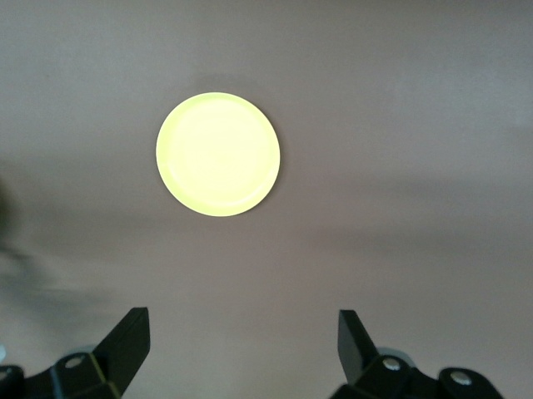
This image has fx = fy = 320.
Question: Does the yellow plate @ (217, 149) have a width larger than 100 millimeters?
1. Yes 2. No
Answer: 1

Question: Find the distance between the yellow plate @ (217, 149) and the camera.
1. 489 millimeters 2. 273 millimeters
Answer: 1

